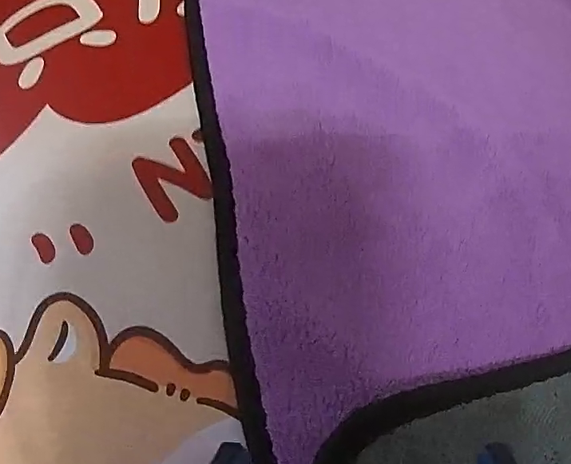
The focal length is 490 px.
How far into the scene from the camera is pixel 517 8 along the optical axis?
0.254 metres

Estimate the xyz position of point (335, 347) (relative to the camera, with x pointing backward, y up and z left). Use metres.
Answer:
(-0.150, -0.036, -0.015)

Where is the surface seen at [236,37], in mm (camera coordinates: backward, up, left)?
(-210, 88, 24)

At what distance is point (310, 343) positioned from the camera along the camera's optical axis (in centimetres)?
15.0

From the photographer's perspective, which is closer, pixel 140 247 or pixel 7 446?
pixel 7 446

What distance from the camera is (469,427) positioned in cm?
13.1

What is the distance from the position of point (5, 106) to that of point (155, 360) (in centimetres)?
13.9

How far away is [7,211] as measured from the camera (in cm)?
16.9

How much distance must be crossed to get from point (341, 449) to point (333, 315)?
1.80 inches

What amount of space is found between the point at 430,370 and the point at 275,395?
0.051m

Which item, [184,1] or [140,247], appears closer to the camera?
[140,247]

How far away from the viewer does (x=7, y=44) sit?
21.2cm

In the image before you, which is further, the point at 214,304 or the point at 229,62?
the point at 229,62

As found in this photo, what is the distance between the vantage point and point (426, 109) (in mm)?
201

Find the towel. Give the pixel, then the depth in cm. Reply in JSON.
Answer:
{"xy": [442, 148], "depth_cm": 19.2}

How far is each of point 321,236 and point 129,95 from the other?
104 millimetres

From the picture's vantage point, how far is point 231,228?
16.8 cm

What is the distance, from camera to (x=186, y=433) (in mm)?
139
